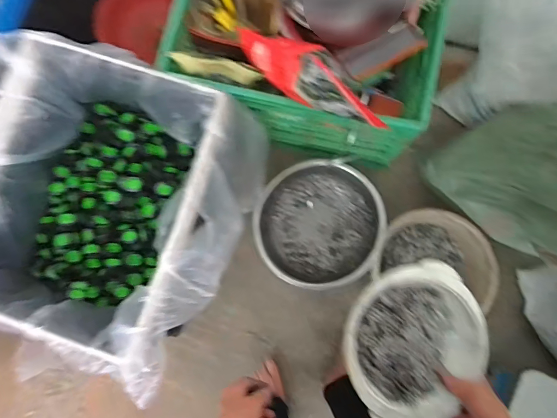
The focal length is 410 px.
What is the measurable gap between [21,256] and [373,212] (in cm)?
95.6

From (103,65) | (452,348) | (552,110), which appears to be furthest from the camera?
(103,65)

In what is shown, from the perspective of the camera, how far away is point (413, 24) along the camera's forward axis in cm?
92.0

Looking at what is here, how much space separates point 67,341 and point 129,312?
137mm

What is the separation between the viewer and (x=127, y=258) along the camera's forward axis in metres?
1.132

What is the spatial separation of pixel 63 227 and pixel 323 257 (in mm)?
735

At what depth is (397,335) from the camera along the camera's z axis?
59.1cm

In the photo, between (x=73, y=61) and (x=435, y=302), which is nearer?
(x=435, y=302)

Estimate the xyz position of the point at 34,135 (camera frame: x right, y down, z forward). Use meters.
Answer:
(-0.573, -0.171, 0.963)

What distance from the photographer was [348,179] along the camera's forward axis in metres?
1.201

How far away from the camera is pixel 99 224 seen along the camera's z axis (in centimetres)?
113.6

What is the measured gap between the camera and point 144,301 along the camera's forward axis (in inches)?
34.12

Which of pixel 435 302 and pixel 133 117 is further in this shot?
pixel 133 117

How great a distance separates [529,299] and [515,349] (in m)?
0.155

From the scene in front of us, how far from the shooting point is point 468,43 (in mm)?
1143

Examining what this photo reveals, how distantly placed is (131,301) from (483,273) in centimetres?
90.6

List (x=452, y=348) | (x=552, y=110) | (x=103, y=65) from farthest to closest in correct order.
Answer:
1. (x=103, y=65)
2. (x=552, y=110)
3. (x=452, y=348)

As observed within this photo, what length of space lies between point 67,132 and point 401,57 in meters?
0.875

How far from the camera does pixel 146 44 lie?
4.484 ft

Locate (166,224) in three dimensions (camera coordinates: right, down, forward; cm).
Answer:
(-24.5, 3.3, 89.7)

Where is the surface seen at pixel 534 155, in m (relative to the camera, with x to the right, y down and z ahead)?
(0.462, -0.096, 0.742)

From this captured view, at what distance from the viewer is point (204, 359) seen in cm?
122.5
